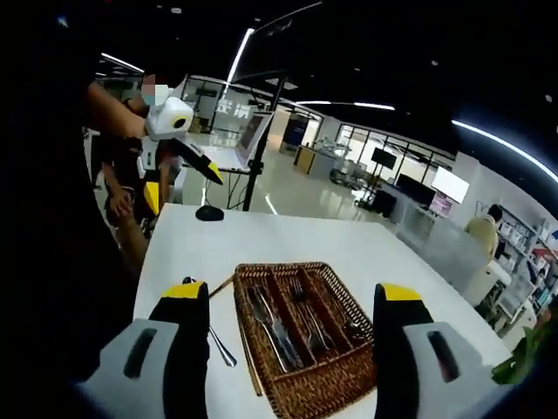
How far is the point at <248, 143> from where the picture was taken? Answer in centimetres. It's 75.9 centimetres away.
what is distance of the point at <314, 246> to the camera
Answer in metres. About 0.637 metres from the camera.
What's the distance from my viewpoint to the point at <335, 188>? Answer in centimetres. Maybe 524.3 centimetres.
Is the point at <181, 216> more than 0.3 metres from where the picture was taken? Yep.
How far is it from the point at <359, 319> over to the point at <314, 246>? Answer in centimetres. approx 32.3 centimetres
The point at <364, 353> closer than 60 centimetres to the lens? Yep.
